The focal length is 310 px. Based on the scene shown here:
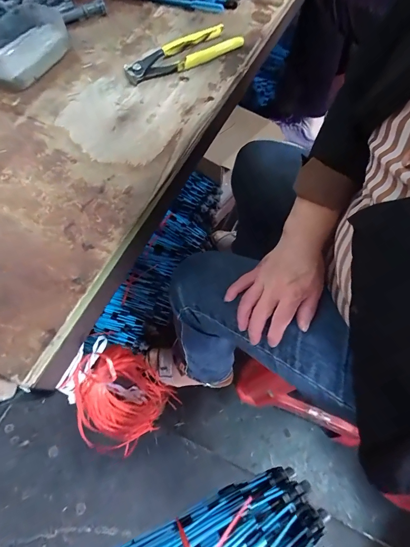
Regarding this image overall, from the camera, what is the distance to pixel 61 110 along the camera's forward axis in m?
0.360

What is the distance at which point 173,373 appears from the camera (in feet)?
2.463

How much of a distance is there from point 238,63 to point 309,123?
80.5cm

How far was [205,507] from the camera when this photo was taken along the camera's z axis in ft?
1.175

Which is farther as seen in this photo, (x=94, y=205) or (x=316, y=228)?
(x=316, y=228)

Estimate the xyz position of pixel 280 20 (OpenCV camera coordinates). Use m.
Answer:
(0.119, -0.399, 0.483)

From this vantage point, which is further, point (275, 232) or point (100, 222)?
point (275, 232)

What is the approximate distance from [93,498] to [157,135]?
96.8 cm

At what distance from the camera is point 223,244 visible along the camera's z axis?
0.942 meters

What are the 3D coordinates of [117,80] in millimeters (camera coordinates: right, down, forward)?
(-111, -245, 388)

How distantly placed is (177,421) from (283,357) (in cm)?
64.9

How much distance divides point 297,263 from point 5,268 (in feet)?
0.997

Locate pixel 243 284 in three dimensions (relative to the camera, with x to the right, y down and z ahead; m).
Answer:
(0.050, 0.015, 0.397)

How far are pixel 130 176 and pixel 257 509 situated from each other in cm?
38.3

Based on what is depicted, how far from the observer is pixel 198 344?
500 millimetres

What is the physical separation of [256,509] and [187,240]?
2.301ft

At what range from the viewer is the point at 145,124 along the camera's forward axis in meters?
0.356

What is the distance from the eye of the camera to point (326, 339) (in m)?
0.371

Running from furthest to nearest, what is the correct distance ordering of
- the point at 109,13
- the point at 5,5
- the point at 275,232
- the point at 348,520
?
1. the point at 348,520
2. the point at 275,232
3. the point at 109,13
4. the point at 5,5

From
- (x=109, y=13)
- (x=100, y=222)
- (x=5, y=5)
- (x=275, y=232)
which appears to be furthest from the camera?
(x=275, y=232)

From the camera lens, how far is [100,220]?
0.294 meters

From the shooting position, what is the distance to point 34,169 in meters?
0.322

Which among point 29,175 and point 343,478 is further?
point 343,478
